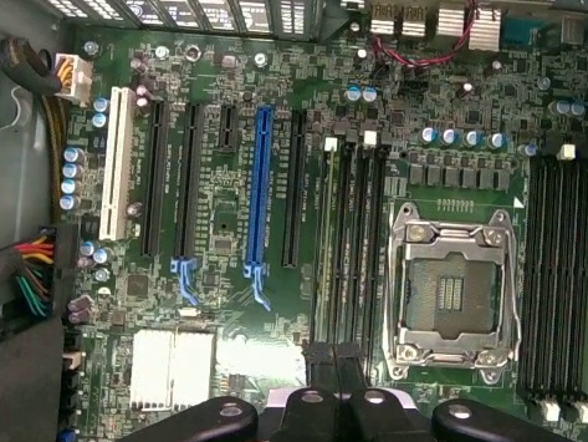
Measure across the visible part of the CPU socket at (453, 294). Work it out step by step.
Physical size ≈ 8.4 cm
Edge pixels: (449, 366), (458, 223)
Size in the image = √((458 - 449)² + (366 - 223)²) = 143 px
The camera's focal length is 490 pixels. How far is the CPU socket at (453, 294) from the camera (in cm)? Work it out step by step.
Depth = focal length × physical size / size in the image = 490 × 8.4 / 143 = 28.8 cm
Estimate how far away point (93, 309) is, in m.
0.287
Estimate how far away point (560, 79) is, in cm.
29.9
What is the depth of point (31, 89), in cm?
23.6
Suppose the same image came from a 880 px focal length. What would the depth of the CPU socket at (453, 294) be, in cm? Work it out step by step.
Depth = focal length × physical size / size in the image = 880 × 8.4 / 143 = 51.7 cm
